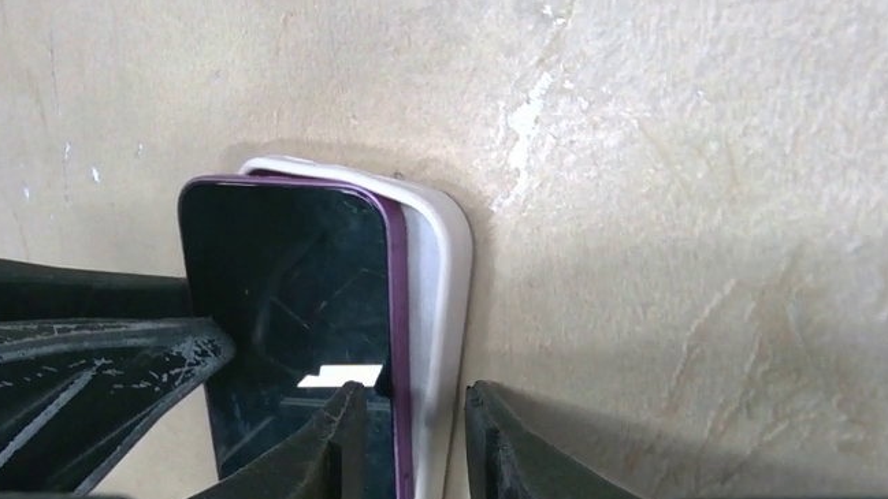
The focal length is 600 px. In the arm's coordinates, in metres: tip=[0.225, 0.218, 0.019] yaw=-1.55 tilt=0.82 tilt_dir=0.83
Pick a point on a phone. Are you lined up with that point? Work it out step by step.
Phone: pixel (293, 241)
Going straight down, the gripper lands at: (419, 391)
Gap right in the picture: about -0.035 m
Gap up in the picture: about 0.035 m
Picture right, in the arm's axes = (cos(yaw), sin(yaw)) = (cos(-1.55), sin(-1.55)) = (0.021, -1.000)
Picture up, in the arm's axes = (-sin(yaw), cos(yaw)) = (1.000, 0.021)
Move = gap right * picture right + gap up * picture up = -0.035 * (0.021, -1.000) + 0.035 * (1.000, 0.021) = (0.034, 0.036) m
Target = tip + move = (0.225, 0.218) + (0.034, 0.036) = (0.259, 0.254) m
Distance to move = sqrt(0.034^2 + 0.036^2) = 0.050 m
Lined up (within 0.02 m)? 0.050 >= 0.02, so no
